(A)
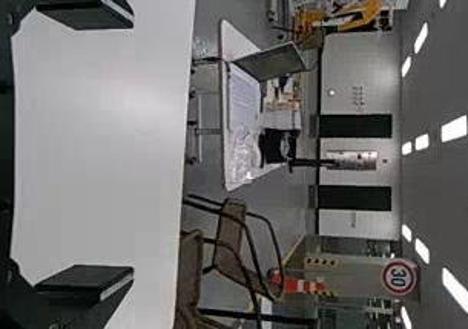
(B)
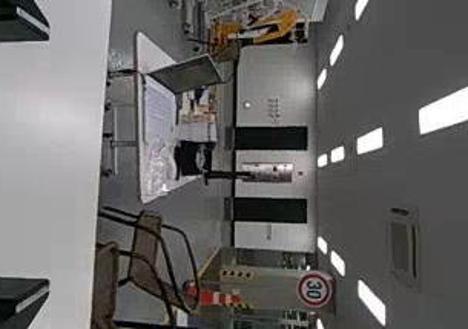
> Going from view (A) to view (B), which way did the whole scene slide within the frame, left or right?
Left
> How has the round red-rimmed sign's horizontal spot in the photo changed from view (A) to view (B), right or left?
Left
